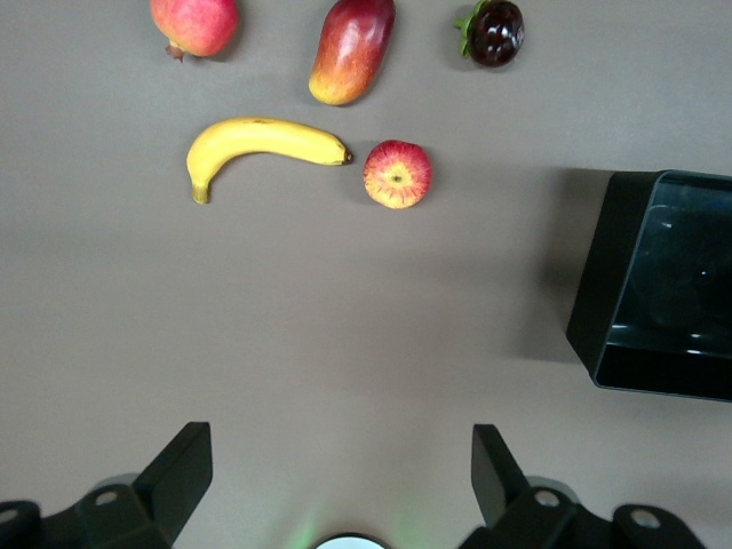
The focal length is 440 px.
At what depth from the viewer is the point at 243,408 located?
634 mm

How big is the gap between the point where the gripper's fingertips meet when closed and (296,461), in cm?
54.9

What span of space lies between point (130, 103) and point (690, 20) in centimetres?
62.1

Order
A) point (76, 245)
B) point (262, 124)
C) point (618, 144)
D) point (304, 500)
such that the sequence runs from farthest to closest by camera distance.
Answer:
1. point (304, 500)
2. point (76, 245)
3. point (618, 144)
4. point (262, 124)

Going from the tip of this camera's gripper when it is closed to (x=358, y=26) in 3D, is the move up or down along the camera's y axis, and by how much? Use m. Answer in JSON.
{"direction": "up", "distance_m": 0.308}

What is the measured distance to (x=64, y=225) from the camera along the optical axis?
0.553m

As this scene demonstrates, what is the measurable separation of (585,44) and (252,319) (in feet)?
1.676

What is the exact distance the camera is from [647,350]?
59.0 cm

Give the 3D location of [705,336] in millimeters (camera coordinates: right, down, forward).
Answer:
(447, 77, 585)

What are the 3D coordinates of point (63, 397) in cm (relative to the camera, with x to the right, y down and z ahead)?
(-44.1, 17.0, 63.3)

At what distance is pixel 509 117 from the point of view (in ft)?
1.652

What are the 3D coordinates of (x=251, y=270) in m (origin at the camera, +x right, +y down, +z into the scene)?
(-0.152, -0.011, 0.568)

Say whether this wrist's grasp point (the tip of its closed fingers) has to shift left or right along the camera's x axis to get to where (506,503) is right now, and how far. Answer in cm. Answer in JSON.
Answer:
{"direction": "right", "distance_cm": 4.6}

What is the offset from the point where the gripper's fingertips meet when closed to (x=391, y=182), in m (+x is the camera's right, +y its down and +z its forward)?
(0.033, -0.164, 0.302)

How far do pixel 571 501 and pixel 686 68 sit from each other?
56.2 cm

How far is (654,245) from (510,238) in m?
0.181

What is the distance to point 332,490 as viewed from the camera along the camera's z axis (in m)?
0.677

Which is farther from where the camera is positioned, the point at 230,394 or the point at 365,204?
the point at 230,394

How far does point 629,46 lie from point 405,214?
0.993 feet

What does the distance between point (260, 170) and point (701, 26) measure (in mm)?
508

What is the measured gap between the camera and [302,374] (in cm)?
61.4

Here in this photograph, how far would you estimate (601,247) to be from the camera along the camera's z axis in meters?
0.522

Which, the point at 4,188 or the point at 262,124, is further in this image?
the point at 4,188

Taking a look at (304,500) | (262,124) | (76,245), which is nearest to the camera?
(262,124)

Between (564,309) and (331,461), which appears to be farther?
(331,461)

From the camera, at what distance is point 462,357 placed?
23.67 inches

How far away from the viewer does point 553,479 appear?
0.663 m
